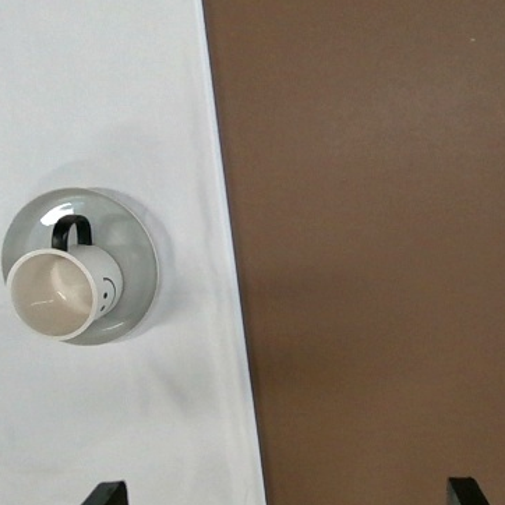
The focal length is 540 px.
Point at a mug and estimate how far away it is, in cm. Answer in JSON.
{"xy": [64, 286], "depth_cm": 58.1}
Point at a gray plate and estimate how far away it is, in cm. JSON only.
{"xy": [117, 230], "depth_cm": 61.8}
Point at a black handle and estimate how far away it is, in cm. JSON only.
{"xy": [62, 228], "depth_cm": 58.5}
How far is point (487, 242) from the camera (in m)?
0.608
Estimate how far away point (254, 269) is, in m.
0.627
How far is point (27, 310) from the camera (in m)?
0.557
